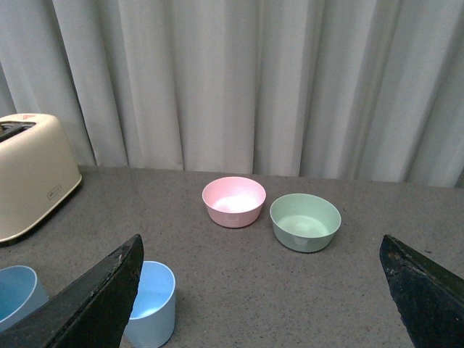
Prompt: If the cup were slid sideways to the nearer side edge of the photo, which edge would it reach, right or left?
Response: left

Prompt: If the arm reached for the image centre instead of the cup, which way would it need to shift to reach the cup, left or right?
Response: left

